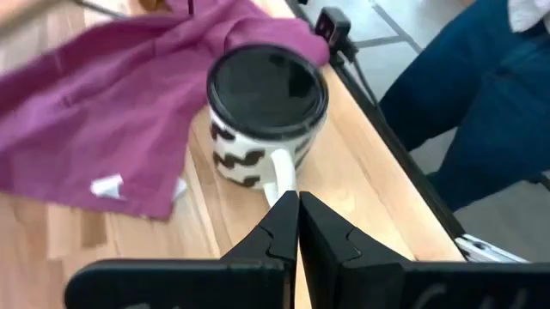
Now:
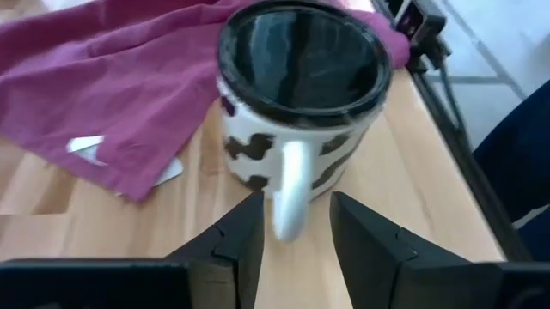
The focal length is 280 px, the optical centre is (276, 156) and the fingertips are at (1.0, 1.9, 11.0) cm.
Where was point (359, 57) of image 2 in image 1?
[306, 83]
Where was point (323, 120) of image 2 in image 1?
[294, 133]
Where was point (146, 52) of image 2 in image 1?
[119, 93]
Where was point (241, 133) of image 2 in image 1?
[239, 151]
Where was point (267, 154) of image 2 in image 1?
[259, 162]
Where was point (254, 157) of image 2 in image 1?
[248, 165]
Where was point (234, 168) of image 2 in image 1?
[228, 174]
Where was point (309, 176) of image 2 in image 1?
[292, 170]
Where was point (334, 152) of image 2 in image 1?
[301, 150]
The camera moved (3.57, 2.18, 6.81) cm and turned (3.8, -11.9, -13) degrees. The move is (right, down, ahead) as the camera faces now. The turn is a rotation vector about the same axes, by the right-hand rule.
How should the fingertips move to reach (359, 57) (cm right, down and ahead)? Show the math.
In image 1: (306, 83)
Lens distortion: small
With the camera's turn undone = (306, 83) rotated by (-3.8, 11.9, 13) degrees = (380, 115)
Shift in y = 115 - 57 = 58 px
Pixels from centre = 115 - 156 = -41 px
Depth = (focal length * move down - pixels from centre * move ahead) / shift = (280 * 2.18 - (-41) * 6.81) / 58 = (610.4 - (-279.21)) / 58 = 889.61 / 58 = 15.3 cm
Right of the camera = (x - centre x) * depth / focal length = (359 - 276) * 15.3 / 280 = 4.5 cm
Down from the camera = (y - centre y) * depth / focal length = (57 - 156) * 15.3 / 280 = -5.4 cm
From the fingertips = (right, down, depth) - fingertips = (4.5, -5.4, 15.3) - (1.0, 1.9, 11.0) = (3.5, -7.3, 4.3) cm
Would the fingertips close on that exact spot? no
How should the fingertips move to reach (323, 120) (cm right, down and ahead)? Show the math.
In image 1: (294, 133)
Lens distortion: small
With the camera's turn undone = (294, 133) rotated by (-3.8, 11.9, 13) degrees = (356, 163)
Shift in y = 163 - 120 = 43 px
Pixels from centre = 163 - 156 = 7 px
Depth = (focal length * move down - pixels from centre * move ahead) / shift = (280 * 2.18 - 7 * 6.81) / 43 = (610.4 - 47.67) / 43 = 562.73 / 43 = 13.1 cm
Right of the camera = (x - centre x) * depth / focal length = (323 - 276) * 13.1 / 280 = 2.2 cm
Down from the camera = (y - centre y) * depth / focal length = (120 - 156) * 13.1 / 280 = -1.7 cm
From the fingertips = (right, down, depth) - fingertips = (2.2, -1.7, 13.1) - (1.0, 1.9, 11.0) = (1.2, -3.6, 2.1) cm
Would the fingertips close on that exact spot? no
